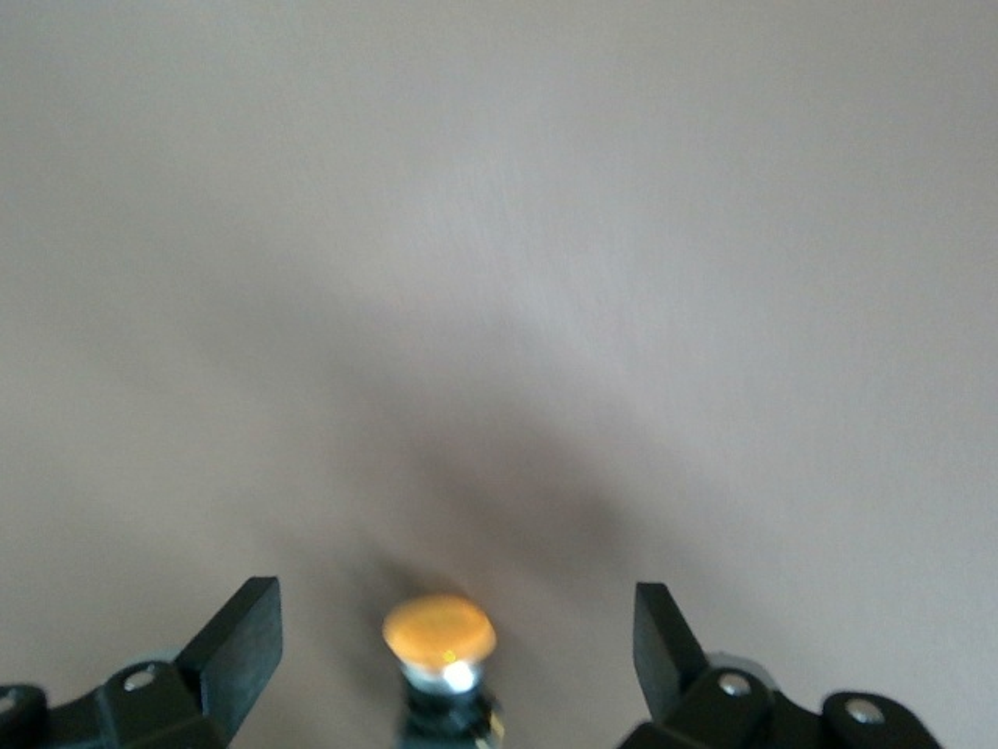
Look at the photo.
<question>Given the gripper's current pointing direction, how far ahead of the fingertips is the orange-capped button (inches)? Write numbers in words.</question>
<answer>two inches</answer>
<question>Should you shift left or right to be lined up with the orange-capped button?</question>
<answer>left</answer>
